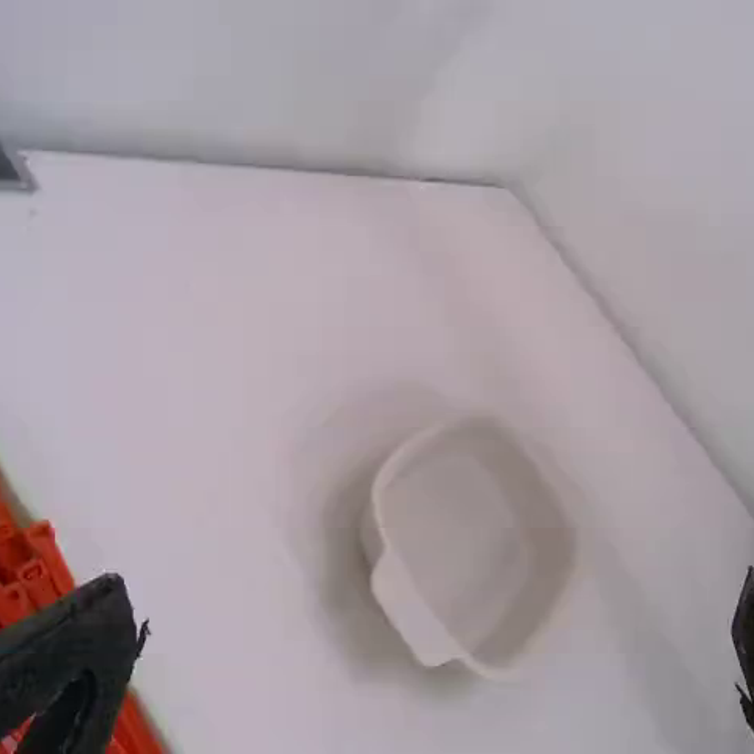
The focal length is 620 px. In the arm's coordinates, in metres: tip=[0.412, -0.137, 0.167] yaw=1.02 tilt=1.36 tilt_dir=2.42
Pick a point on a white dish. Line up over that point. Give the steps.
White dish: at (470, 542)
Where the gripper would land: below the picture
Gap right in the picture ≈ 0.195 m
Gap up in the picture ≈ 0.196 m
Picture right, in the arm's axes = (cos(yaw), sin(yaw)) = (cos(1.02), sin(1.02)) = (0.523, 0.852)
Picture up, in the arm's axes = (-sin(yaw), cos(yaw)) = (-0.852, 0.523)
Move = gap right × picture right + gap up × picture up = 0.195 × (0.523, 0.852) + 0.196 × (-0.852, 0.523) = (-0.065, 0.269) m
New position = tip + move = (0.412, -0.137) + (-0.065, 0.269) = (0.347, 0.132) m
Length of the move = √((-0.065)² + 0.269²) = 0.277 m
Lined up before moving (within 0.02 m)? 0.277 ≥ 0.02, so no
